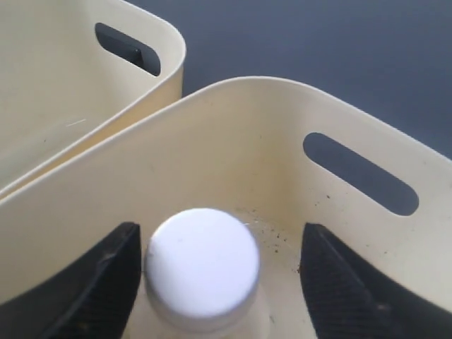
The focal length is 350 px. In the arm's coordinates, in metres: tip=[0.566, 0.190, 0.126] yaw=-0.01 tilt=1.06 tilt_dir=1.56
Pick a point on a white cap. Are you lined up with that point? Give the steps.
White cap: pixel (201, 265)
Going straight down, the gripper lands at: (223, 250)
Offset right in the image ≈ -0.007 m
Offset up in the image ≈ -0.005 m
Image right, in the arm's axes = (cos(yaw), sin(yaw)) = (cos(-0.01), sin(-0.01)) = (1.000, -0.010)
Image up, in the arm's axes = (-sin(yaw), cos(yaw)) = (0.010, 1.000)
Move = offset right × image right + offset up × image up = -0.007 × (1.000, -0.010) + (-0.005) × (0.010, 1.000) = (-0.007, -0.005) m
New position = tip + move = (0.566, 0.190) + (-0.007, -0.005) = (0.559, 0.185) m
Length of the move = √((-0.007)² + (-0.005)²) = 0.009 m
Lined up (within 0.02 m)? 0.009 < 0.02, so yes
